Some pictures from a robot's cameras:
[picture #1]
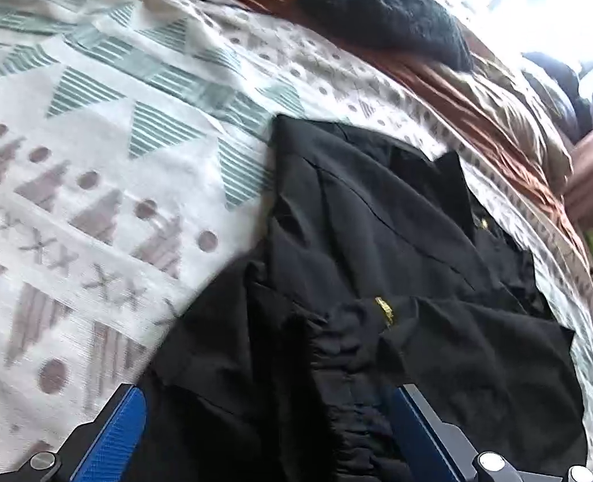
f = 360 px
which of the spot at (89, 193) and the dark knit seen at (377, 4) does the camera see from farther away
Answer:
dark knit seen at (377, 4)
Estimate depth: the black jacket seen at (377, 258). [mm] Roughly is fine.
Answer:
273
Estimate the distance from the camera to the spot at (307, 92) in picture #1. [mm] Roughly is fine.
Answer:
429
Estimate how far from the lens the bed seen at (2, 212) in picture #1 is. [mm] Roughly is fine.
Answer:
156
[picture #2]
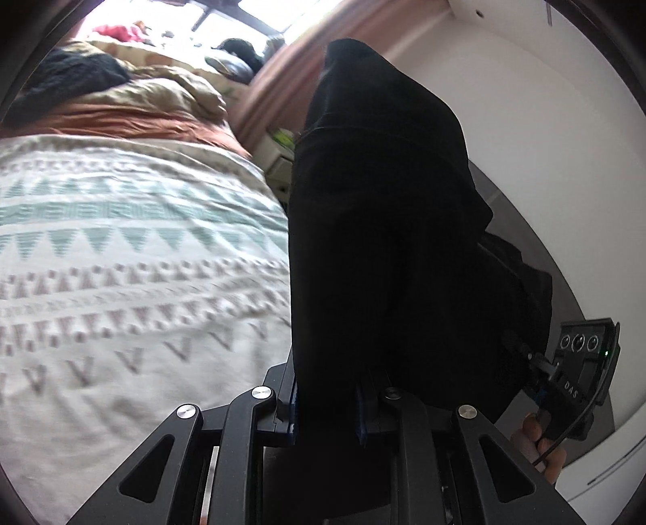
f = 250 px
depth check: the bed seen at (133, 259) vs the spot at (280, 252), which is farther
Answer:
spot at (280, 252)
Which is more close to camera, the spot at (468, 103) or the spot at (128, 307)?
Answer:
spot at (128, 307)
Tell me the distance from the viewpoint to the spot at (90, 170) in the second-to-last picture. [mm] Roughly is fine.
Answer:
208
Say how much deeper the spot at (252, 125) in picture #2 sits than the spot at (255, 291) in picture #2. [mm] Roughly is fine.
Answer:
814
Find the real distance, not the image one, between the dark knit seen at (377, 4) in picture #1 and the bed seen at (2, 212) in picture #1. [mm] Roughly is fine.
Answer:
677
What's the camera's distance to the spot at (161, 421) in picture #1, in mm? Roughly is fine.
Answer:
135
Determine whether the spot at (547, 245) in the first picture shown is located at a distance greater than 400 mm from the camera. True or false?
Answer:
True
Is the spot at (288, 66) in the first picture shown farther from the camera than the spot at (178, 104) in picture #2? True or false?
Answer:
False
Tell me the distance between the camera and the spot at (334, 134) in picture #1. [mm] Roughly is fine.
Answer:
356
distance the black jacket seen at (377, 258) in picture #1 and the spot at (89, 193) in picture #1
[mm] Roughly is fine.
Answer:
214
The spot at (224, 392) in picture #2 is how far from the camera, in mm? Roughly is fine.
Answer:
327
